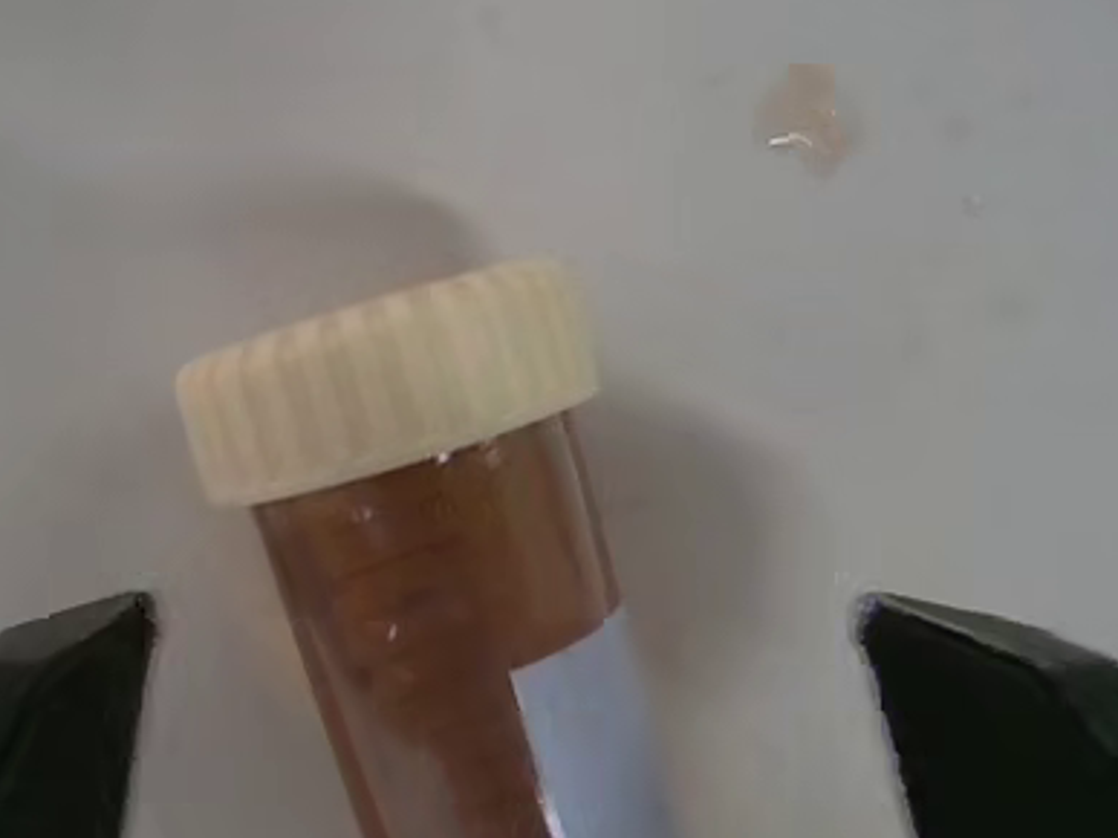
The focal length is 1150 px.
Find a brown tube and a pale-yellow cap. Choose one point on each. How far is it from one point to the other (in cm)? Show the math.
Brown tube: at (449, 585), depth ≈ 9.9 cm
Pale-yellow cap: at (408, 377), depth ≈ 9.4 cm
Gap in the image plane ≈ 1.7 cm
Depth gap = 9.9 - 9.4 = 0.5 cm
Distance = √(gap in the image plane² + depth gap²) = √(1.7² + 0.5²) = 1.8 cm
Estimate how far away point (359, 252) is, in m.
0.117
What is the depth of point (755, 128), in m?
0.120
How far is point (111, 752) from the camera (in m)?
0.092
